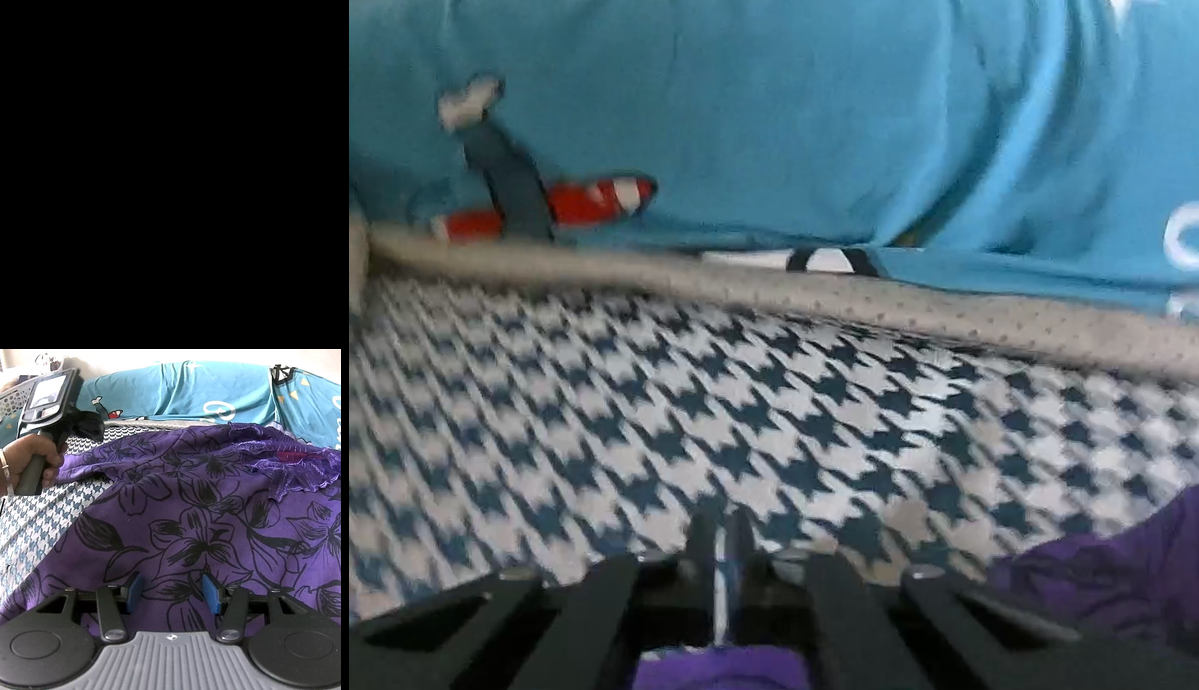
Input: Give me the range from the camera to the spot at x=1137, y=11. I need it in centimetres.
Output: 21.5
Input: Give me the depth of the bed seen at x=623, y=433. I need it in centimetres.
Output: 21.3
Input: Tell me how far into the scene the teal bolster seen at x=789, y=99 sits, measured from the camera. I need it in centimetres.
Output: 26.8
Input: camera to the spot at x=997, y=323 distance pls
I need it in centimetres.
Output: 24.5
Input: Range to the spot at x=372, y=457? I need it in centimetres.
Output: 19.9
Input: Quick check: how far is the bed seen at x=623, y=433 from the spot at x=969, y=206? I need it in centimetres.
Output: 17.5
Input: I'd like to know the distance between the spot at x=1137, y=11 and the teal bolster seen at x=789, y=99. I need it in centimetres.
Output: 16.9
